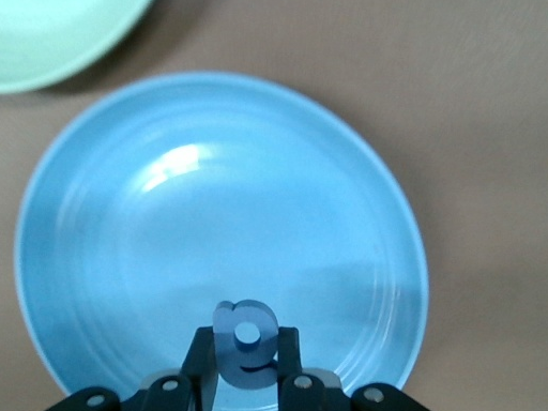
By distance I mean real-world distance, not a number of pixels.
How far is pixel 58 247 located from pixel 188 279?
73mm

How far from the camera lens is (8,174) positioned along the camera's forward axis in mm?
253

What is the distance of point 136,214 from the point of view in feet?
0.76

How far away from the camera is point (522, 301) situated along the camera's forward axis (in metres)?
0.22

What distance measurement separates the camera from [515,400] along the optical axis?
228 mm

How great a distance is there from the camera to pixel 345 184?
20.6cm

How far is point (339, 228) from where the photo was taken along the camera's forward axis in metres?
0.21

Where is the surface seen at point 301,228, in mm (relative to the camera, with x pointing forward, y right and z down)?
(218, 14, 12)

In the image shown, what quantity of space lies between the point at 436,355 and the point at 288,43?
0.618 feet

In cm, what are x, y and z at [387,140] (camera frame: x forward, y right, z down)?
(21.4, 5.9, -3.4)

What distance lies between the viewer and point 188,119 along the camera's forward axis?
20.8 cm

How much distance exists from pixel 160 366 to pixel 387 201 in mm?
161

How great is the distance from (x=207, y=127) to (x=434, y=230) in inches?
5.12

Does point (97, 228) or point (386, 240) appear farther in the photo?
point (97, 228)

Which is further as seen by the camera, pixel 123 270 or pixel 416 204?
pixel 123 270

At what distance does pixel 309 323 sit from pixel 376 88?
0.13m

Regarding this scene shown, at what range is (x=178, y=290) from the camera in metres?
0.24

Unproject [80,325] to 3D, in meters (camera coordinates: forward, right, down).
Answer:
(0.234, -0.109, 0.068)

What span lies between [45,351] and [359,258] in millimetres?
172

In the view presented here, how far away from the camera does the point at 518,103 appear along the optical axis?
7.91 inches
